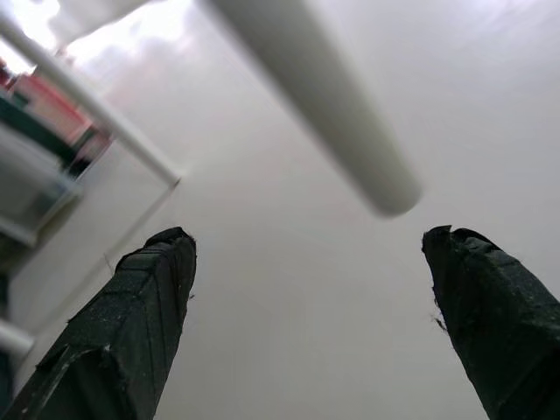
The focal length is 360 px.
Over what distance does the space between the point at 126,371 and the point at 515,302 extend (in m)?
0.073

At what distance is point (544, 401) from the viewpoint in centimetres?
6.1

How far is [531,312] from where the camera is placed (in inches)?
2.52

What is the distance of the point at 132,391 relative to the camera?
0.065 meters

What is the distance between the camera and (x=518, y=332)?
65mm

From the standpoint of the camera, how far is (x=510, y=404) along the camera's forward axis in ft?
0.218

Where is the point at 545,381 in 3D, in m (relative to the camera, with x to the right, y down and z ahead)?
(0.045, 0.030, 0.060)

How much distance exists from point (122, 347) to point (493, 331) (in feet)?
0.234

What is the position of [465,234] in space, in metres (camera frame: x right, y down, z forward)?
(0.048, 0.008, 0.092)

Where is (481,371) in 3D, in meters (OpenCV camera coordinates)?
(0.043, 0.036, 0.075)

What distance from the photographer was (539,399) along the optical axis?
61 millimetres

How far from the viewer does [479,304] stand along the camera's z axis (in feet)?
0.249

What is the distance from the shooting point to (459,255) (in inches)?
3.34

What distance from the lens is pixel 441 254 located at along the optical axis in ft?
0.307
